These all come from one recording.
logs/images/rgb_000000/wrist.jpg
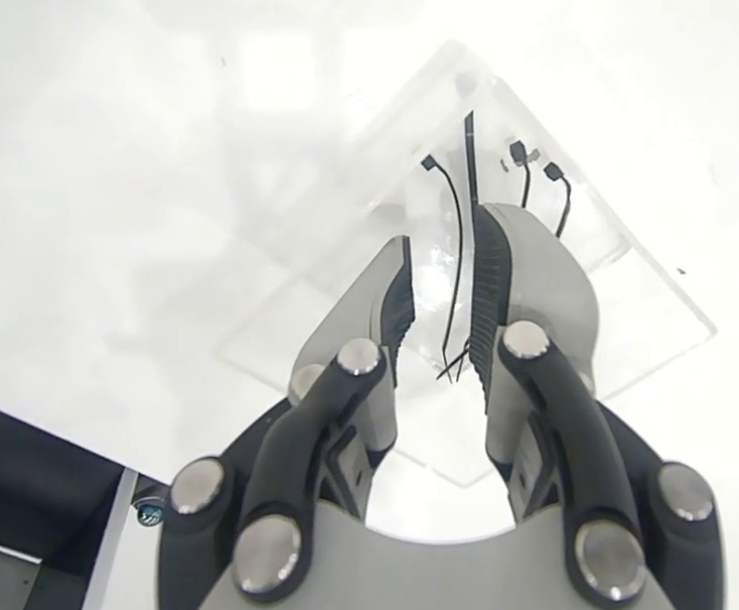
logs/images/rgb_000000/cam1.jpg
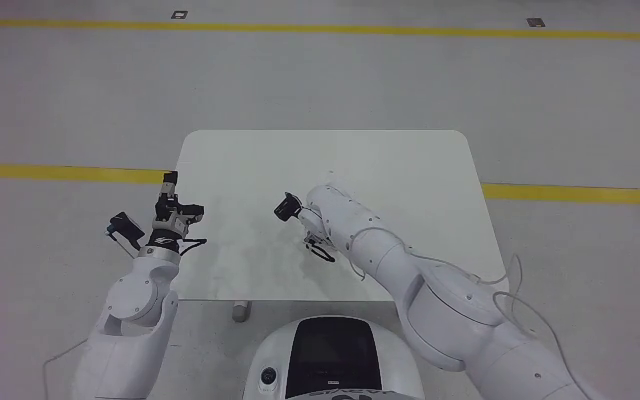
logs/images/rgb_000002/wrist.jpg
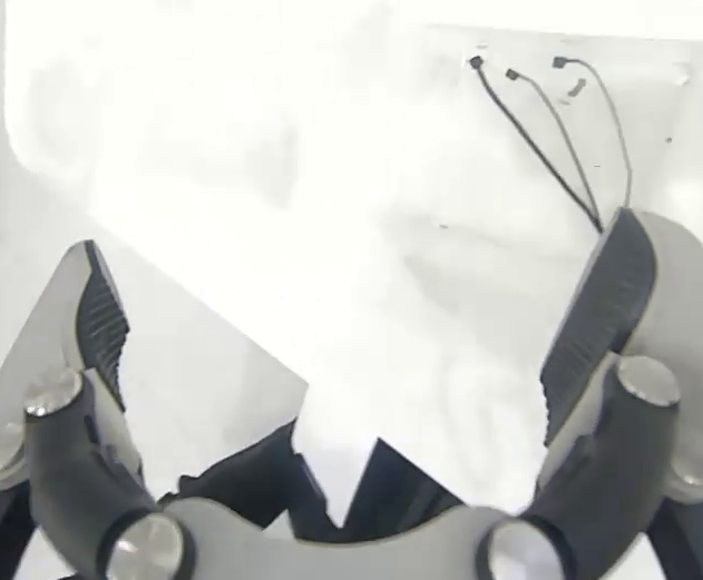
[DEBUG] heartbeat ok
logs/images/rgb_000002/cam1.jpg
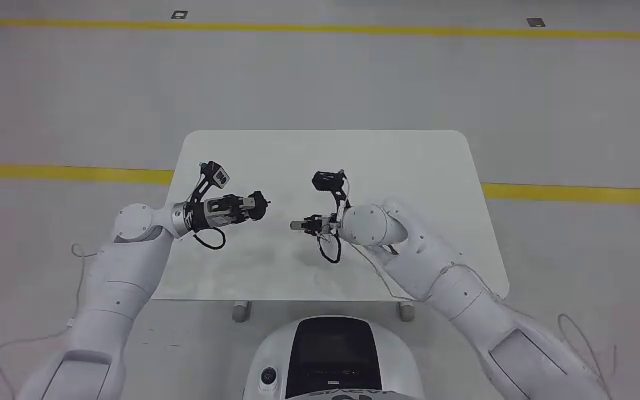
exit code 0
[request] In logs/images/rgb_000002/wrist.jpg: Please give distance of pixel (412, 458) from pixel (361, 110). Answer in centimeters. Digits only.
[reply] 18.7
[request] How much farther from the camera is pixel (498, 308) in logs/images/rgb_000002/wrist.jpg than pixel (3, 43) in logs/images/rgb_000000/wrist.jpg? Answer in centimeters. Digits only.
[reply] 11.8
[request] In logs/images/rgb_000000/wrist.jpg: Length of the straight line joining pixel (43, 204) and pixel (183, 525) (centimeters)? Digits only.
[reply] 11.1
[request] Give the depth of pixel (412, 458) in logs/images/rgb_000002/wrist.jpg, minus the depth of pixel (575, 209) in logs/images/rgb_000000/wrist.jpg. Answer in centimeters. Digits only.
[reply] 15.4
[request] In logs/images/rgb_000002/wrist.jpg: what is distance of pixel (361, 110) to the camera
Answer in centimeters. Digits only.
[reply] 24.0
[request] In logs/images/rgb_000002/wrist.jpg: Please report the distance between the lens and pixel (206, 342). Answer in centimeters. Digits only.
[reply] 145.9
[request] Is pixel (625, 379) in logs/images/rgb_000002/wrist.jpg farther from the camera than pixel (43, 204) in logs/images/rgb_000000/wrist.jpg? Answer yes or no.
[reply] No.
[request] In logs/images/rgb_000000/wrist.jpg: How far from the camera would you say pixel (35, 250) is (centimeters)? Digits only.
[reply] 15.3
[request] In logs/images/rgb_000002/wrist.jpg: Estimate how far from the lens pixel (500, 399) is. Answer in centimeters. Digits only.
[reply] 24.6
